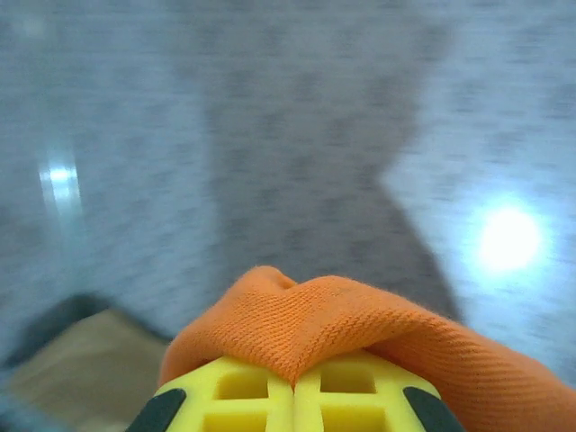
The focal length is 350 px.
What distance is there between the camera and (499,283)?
0.547m

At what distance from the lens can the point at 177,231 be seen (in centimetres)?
73.1

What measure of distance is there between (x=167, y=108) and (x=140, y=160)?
0.424ft

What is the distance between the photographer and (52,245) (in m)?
0.784

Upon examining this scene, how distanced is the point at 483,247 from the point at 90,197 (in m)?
0.804

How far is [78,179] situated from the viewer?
0.789 meters

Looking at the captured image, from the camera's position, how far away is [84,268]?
864mm

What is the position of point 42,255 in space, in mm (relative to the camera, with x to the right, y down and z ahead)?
(-544, 85, 768)

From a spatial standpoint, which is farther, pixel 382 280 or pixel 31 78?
pixel 31 78

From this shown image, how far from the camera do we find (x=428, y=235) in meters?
0.564

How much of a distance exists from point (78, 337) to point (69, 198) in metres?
0.308

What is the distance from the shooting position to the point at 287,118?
586mm

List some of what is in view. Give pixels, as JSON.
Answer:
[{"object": "trousers", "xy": [342, 315]}]

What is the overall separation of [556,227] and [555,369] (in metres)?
0.237

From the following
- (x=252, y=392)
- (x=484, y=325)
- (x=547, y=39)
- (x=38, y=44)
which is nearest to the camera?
(x=252, y=392)

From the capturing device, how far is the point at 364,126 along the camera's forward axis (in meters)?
0.552

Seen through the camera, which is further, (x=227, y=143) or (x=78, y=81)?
(x=78, y=81)

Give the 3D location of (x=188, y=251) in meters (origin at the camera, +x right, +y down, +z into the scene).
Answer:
(-0.211, 0.073, 0.735)
